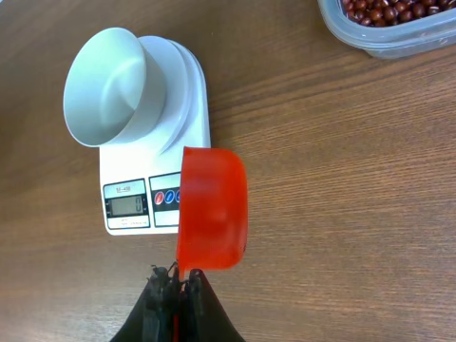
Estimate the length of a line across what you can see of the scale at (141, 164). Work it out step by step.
Physical size ≈ 21.8 cm
Edges: (124, 234), (189, 52)
Size in pixels = √((189 - 124)² + (234 - 52)²) = 193 px
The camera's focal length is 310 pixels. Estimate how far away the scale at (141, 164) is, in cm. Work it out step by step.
Depth = focal length × physical size / size in pixels = 310 × 21.8 / 193 = 35.0 cm
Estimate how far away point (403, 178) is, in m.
0.231
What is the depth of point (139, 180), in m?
0.351
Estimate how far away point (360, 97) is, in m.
0.253
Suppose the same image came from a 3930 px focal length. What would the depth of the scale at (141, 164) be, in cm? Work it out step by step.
Depth = focal length × physical size / size in pixels = 3930 × 21.8 / 193 = 443.9 cm
